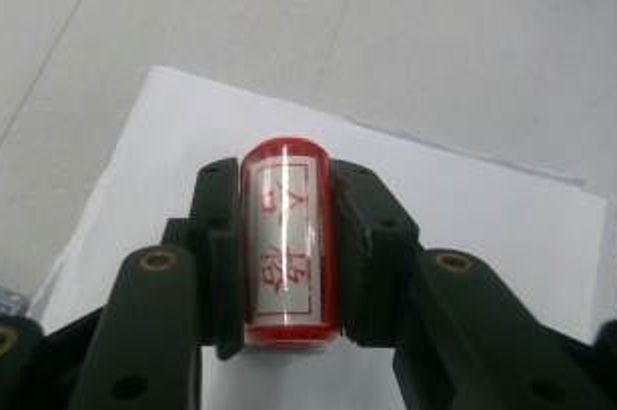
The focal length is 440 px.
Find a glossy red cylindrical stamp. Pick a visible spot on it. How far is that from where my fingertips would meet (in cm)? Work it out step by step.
Where the fingertips would meet: at (271, 221), depth ≈ 10.8 cm
Glossy red cylindrical stamp: at (285, 187), depth ≈ 10.3 cm
Ahead = object depth − fingertip depth = 10.3 − 10.8 = -0.5 cm
Right of the fingertips ≈ 0.3 cm
Down from the fingertips ≈ -0.8 cm
Straight-line distance = √(ahead² + right² + down²) = √((-0.5)² + 0.3² + (-0.8)²) = 1.0 cm
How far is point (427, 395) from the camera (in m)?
0.074
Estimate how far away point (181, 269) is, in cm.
7.8
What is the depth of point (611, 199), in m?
0.141
